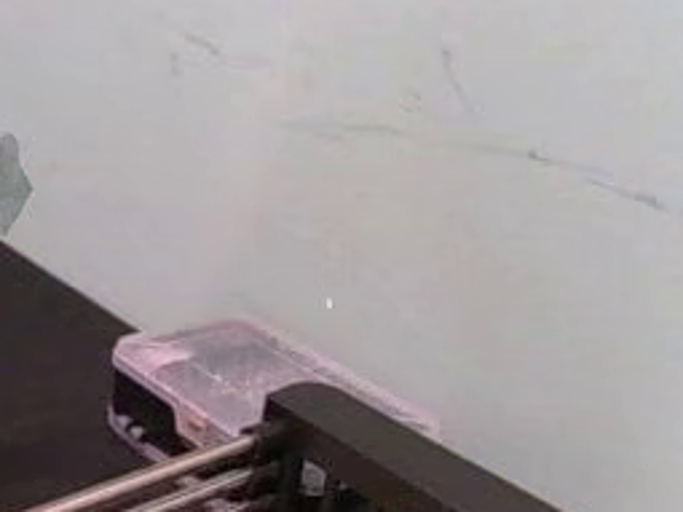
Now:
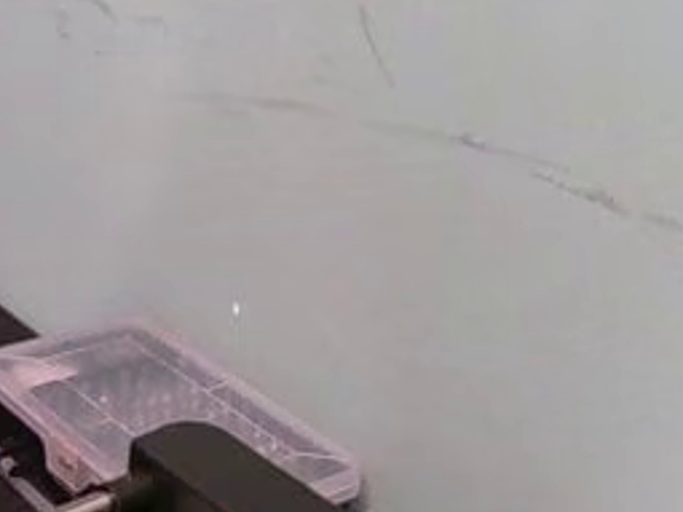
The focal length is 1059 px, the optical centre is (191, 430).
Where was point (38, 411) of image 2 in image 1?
[168, 383]
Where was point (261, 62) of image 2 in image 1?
[357, 95]
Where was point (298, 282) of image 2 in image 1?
[387, 277]
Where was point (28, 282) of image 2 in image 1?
[131, 287]
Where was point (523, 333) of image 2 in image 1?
[583, 310]
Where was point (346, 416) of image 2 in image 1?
[429, 389]
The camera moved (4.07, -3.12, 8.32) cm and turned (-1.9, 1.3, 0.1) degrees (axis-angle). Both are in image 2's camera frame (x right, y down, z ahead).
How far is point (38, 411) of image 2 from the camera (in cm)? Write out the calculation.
Same point in image 1: (168, 383)
Lens distortion: small
Without the rotation = (168, 383) rotated by (1.9, -1.3, -0.1) degrees = (144, 348)
Parallax in x = 144 - 38 = 106 px
Pixels from centre = 144 - 191 = -47 px
Depth = (focal length × move right - pixels from centre × move ahead) / parallax = (1059 × 4.07 - (-47) × 8.32) / 106 = (4310.13 - (-391.04)) / 106 = 4701.17 / 106 = 44.4 cm
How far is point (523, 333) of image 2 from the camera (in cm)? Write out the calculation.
Same point in image 1: (583, 310)
Lens distortion: small
Without the rotation = (583, 310) rotated by (1.9, -1.3, -0.1) degrees = (557, 275)
Parallax in y = 275 - 333 = -58 px
Pixels from centre = 275 - 430 = -155 px
Depth = (focal length × move down - pixels from centre × move ahead) / parallax = (1059 × (-3.12) - (-155) × 8.32) / (-58) = (-3304.08 - (-1289.6)) / (-58) = -2014.48 / (-58) = 34.7 cm
